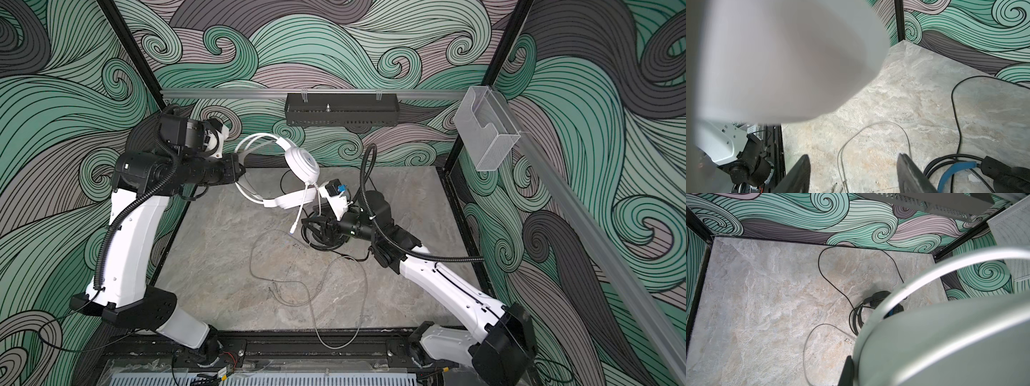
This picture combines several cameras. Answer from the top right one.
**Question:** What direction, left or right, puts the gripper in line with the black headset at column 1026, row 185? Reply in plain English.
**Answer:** Relative to the gripper, the black headset at column 1026, row 185 is on the right.

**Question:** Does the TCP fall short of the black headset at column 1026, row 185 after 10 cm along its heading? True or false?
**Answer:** False

